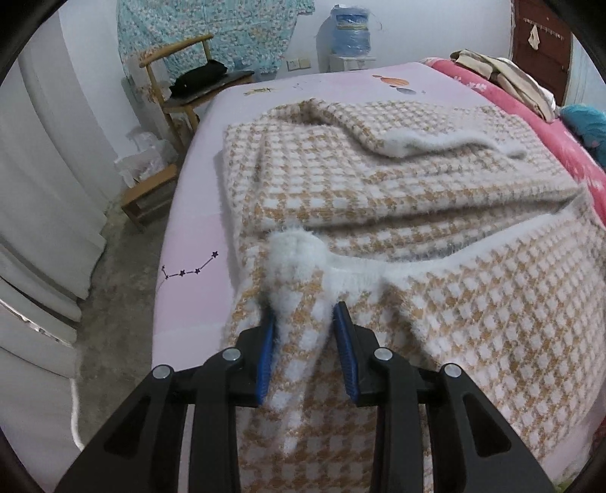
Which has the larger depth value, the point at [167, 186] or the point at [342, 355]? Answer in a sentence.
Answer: The point at [167, 186], it's more distant.
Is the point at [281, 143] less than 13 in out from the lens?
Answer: Yes
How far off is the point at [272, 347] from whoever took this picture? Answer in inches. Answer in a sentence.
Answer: The camera is 3.6 in from the point at [272, 347].
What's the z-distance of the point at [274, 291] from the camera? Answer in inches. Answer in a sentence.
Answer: It's roughly 4.0 in from the lens.
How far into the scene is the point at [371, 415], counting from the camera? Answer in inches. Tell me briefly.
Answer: Roughly 3.4 in.
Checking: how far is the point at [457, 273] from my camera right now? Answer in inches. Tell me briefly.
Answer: Close to 4.3 in.
